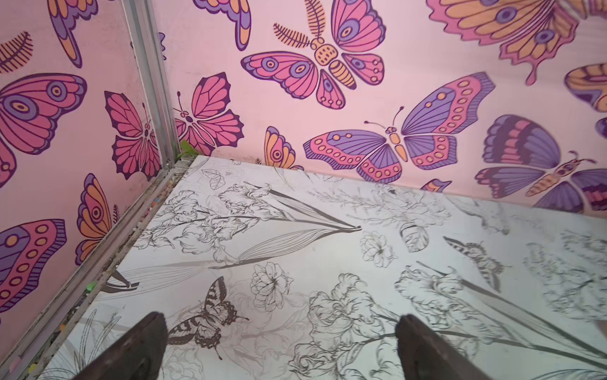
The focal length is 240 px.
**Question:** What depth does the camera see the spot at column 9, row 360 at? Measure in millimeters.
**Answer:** Around 234 mm

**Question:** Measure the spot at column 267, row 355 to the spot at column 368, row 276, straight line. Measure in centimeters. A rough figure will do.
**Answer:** Around 17 cm

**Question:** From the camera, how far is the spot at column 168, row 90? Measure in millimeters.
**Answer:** Around 461 mm

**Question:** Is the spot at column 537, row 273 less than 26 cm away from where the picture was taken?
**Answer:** No

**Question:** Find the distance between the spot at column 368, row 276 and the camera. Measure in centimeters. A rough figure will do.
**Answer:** Around 34 cm

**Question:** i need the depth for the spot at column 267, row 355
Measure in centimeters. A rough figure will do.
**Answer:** Around 25 cm

